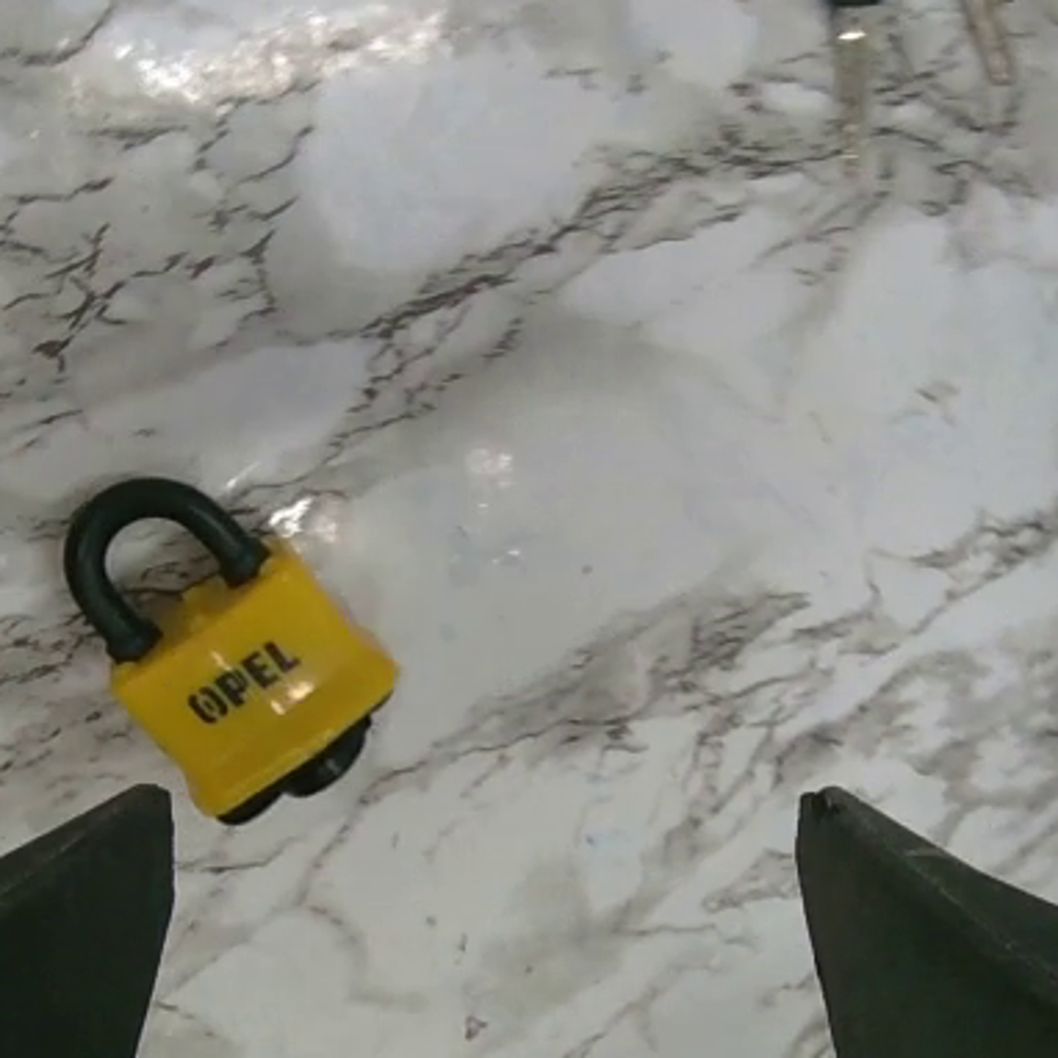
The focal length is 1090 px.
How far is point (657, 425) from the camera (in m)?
0.26
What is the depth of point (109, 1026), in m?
0.12
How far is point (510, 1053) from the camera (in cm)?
32.2
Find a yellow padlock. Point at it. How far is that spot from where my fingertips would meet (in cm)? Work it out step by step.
Where the fingertips would meet: at (487, 809), depth ≈ 14.9 cm
Yellow padlock: at (236, 677), depth ≈ 20.8 cm
Ahead = object depth - fingertip depth = 20.8 - 14.9 = 5.9 cm
Right of the fingertips ≈ -5.1 cm
Down from the fingertips ≈ -1.8 cm
Total distance = sqrt(ahead^2 + right^2 + down^2) = sqrt(5.9^2 + (-5.1)^2 + (-1.8)^2) = 8.0 cm
